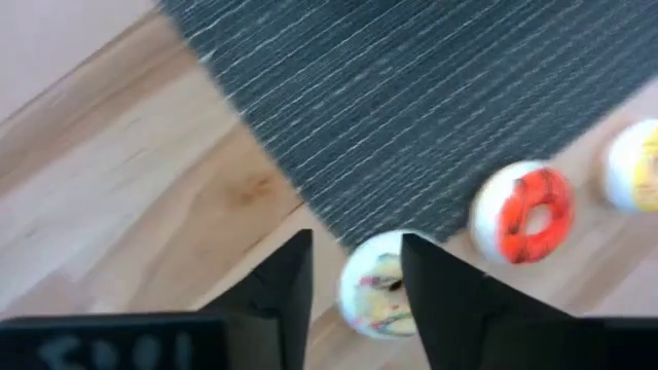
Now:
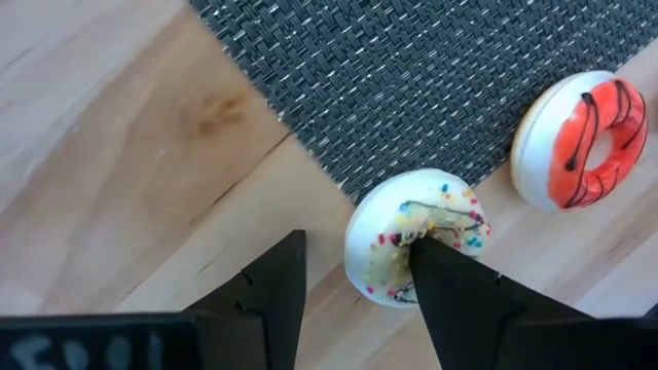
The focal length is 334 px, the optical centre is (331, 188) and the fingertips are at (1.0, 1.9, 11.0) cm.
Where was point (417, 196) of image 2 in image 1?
[393, 250]
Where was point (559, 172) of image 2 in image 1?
[505, 235]
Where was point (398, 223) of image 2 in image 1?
[377, 269]
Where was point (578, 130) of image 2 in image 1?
[517, 204]
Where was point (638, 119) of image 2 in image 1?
[565, 198]
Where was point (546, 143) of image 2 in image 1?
[493, 213]
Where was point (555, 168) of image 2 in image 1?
[502, 232]
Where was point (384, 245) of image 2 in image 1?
[367, 286]
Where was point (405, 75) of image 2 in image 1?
[387, 163]
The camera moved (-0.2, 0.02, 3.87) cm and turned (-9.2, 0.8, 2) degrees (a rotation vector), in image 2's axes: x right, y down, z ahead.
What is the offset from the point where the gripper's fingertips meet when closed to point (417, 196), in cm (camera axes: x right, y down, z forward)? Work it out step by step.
Same point in image 1: (393, 250)
Lens distortion: small
With the camera's turn undone = (393, 250) rotated by (9.2, -0.8, -2) degrees = (388, 194)
Parallax in x = 388 - 417 = -29 px
Pixels from centre = 388 - 331 = 57 px
Depth = (focal length * move right - pixels from centre * move ahead) / parallax = (334 * (-0.2) - 57 * 3.87) / (-29) = (-66.8 - 220.59) / (-29) = -287.39 / (-29) = 9.9 cm
Right of the camera = (x - centre x) * depth / focal length = (417 - 331) * 9.9 / 334 = 2.5 cm
Down from the camera = (y - centre y) * depth / focal length = (196 - 188) * 9.9 / 334 = 0.2 cm
Offset = (right, down, depth) - fingertips = (2.5, 0.2, 9.9) - (1.0, 1.9, 11.0) = (1.5, -1.7, -1.1) cm
Would closing now pinch that exact spot? no
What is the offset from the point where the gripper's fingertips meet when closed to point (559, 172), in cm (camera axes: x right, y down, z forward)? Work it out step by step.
Same point in image 1: (505, 235)
Lens distortion: small
With the camera's turn undone = (505, 235) rotated by (9.2, -0.8, -2) degrees = (498, 175)
Parallax in x = 498 - 559 = -61 px
Pixels from centre = 498 - 331 = 167 px
Depth = (focal length * move right - pixels from centre * move ahead) / parallax = (334 * (-0.2) - 167 * 3.87) / (-61) = (-66.8 - 646.29) / (-61) = -713.09 / (-61) = 11.7 cm
Right of the camera = (x - centre x) * depth / focal length = (559 - 331) * 11.7 / 334 = 8.0 cm
Down from the camera = (y - centre y) * depth / focal length = (172 - 188) * 11.7 / 334 = -0.6 cm
Offset = (right, down, depth) - fingertips = (8.0, -0.6, 11.7) - (1.0, 1.9, 11.0) = (7.0, -2.5, 0.7) cm
Would closing now pinch that exact spot? no
